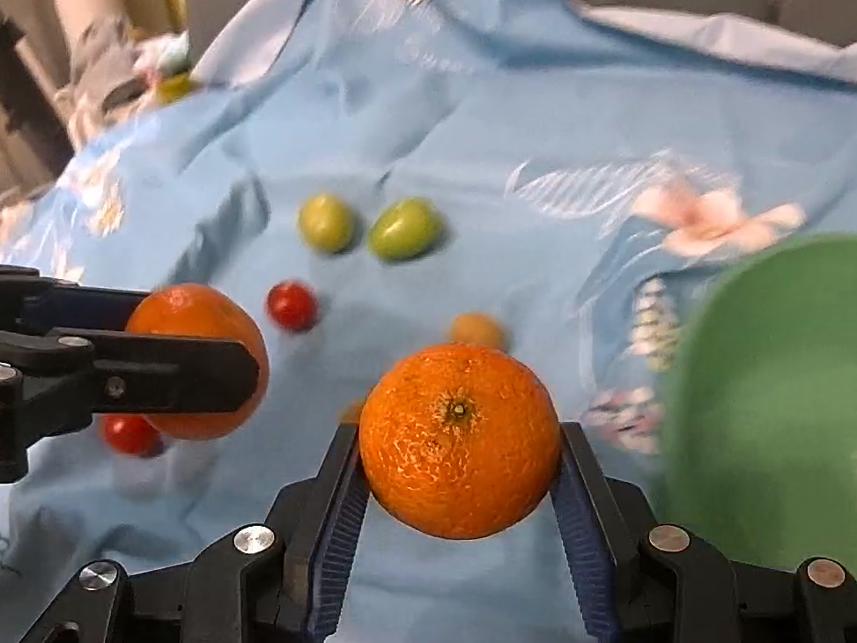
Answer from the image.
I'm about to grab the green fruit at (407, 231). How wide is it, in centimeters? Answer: Looks like 4.3 cm.
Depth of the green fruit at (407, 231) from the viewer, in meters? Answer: I'd estimate 0.316 m.
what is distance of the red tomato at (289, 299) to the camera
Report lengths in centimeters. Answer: Its depth is about 28.6 cm.
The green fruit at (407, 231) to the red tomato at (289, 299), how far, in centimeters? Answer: The distance is about 8.0 cm.
